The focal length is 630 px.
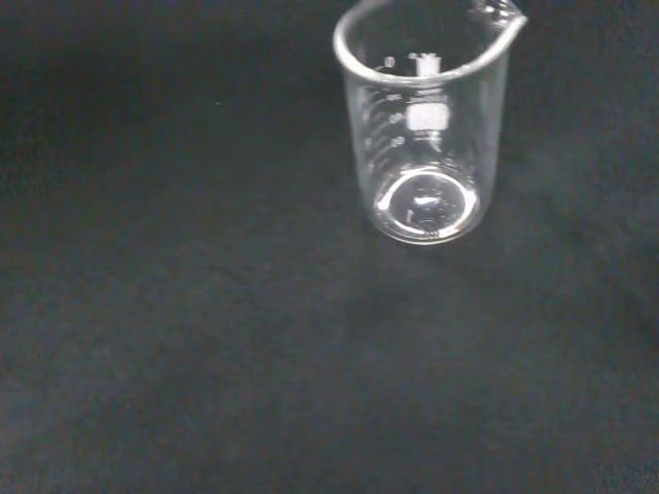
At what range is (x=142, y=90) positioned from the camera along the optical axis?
0.326m

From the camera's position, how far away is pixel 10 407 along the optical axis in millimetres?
214

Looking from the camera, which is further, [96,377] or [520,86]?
[520,86]

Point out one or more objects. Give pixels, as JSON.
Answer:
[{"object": "beaker", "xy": [427, 135]}]

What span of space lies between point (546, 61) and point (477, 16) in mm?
101

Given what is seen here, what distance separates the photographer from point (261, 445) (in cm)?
19.3

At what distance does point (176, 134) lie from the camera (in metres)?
0.298

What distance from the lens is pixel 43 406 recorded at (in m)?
0.212

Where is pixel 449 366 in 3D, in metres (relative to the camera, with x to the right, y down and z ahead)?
(0.037, 0.038, 0.200)

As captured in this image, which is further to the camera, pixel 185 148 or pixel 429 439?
pixel 185 148

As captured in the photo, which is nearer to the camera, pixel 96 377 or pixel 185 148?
pixel 96 377

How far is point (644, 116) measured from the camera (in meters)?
0.259

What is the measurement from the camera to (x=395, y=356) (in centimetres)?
20.5

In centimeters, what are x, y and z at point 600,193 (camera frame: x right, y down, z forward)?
(10.0, -2.0, 23.6)

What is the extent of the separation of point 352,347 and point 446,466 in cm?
4.8

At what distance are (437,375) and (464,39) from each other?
11.2 centimetres

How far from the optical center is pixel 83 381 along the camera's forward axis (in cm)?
21.6

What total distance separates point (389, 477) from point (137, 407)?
8.5 centimetres
